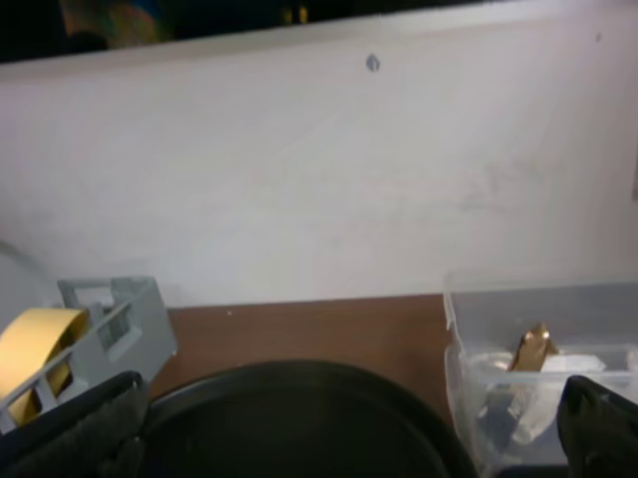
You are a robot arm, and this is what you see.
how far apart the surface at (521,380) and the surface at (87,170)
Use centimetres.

My estimate is 64.2 cm.

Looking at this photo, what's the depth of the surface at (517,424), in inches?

Maybe 12.3 in.

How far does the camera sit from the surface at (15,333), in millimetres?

421 mm.

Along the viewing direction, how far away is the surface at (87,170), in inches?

Approximately 26.1 in.

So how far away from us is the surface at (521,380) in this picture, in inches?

About 11.5 in.

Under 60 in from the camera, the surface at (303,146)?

yes

